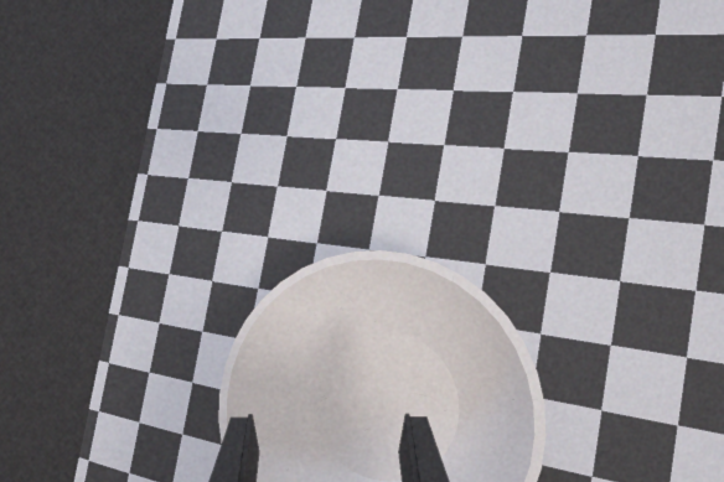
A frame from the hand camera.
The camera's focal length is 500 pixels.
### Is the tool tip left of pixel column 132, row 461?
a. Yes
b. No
b.

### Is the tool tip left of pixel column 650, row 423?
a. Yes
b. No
a.

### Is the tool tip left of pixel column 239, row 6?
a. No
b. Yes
a.

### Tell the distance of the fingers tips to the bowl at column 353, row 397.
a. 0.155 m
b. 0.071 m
b.

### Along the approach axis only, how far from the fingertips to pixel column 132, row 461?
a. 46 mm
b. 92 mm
a.

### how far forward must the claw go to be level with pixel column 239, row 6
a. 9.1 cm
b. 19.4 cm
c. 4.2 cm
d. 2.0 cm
b.

